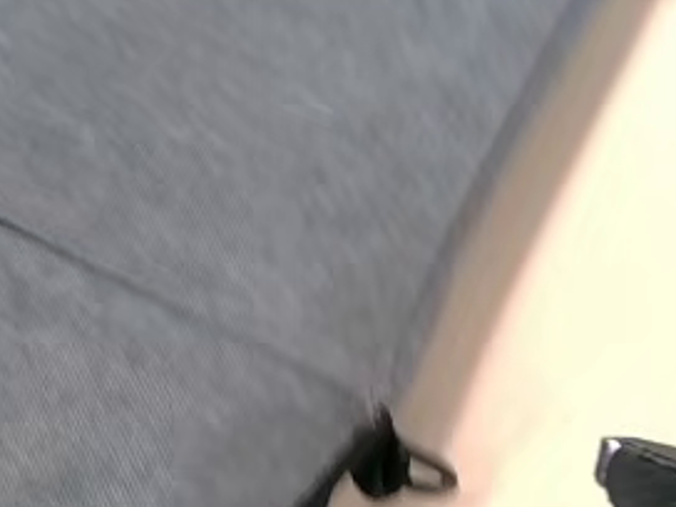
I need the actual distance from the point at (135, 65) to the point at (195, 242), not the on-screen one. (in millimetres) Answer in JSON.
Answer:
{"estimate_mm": 42}
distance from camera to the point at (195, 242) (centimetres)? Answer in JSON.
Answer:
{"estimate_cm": 16.9}
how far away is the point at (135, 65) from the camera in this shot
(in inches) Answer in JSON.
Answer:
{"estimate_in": 7.5}
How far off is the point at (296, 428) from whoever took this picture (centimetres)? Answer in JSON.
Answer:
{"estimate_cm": 15.5}
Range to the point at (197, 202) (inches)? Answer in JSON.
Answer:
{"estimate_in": 6.8}
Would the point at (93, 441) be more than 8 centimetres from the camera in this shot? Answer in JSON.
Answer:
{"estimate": true}
